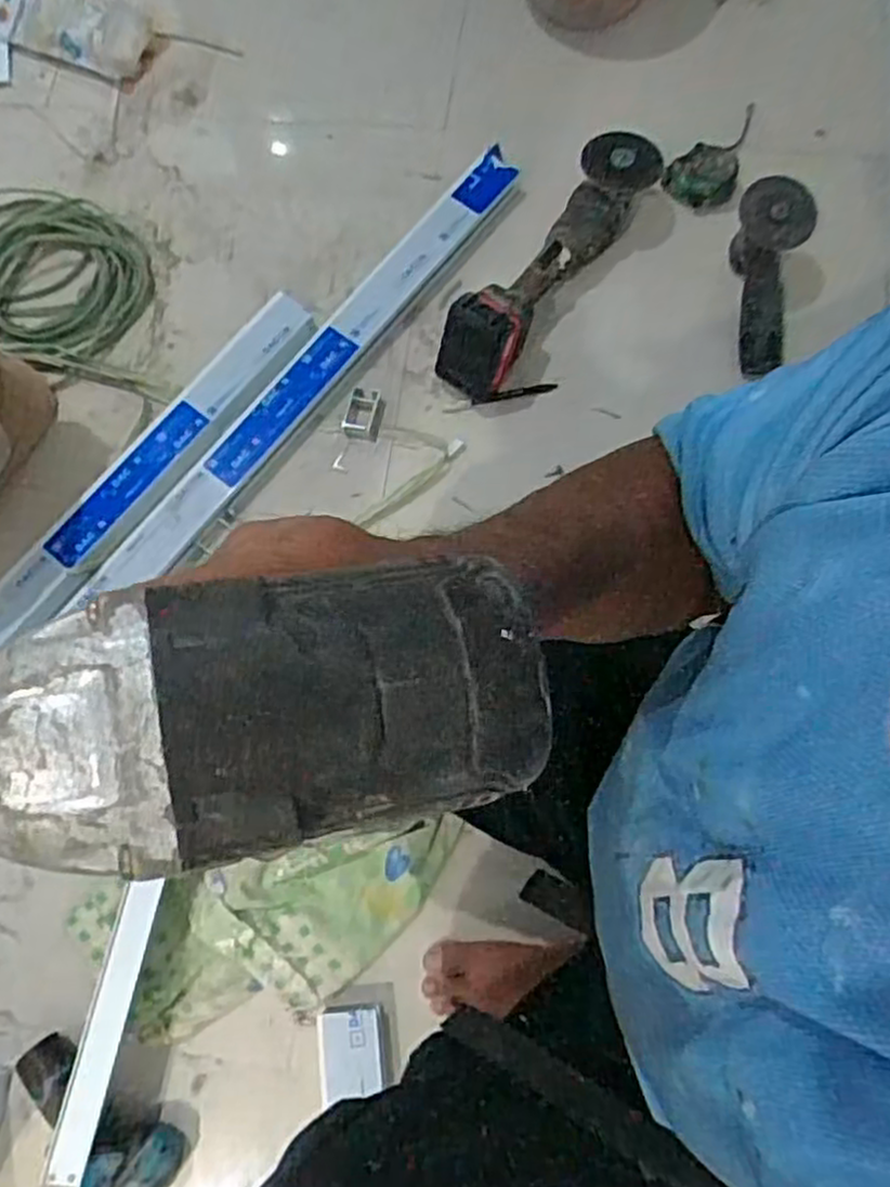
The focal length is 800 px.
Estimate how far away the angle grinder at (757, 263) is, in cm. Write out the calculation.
Edge pixels: (791, 177), (742, 376)
Real size ≈ 25.5 cm
Apparent size = √((791 − 742)² + (376 − 177)²) = 205 px
Depth = focal length × real size ÷ apparent size = 800 × 25.5 ÷ 205 = 99.5 cm
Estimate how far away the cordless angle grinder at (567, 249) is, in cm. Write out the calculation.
Edge pixels: (613, 131), (472, 403)
Real size ≈ 38.8 cm
Apparent size = √((613 − 472)² + (403 − 131)²) = 306 px
Depth = focal length × real size ÷ apparent size = 800 × 38.8 ÷ 306 = 101.4 cm
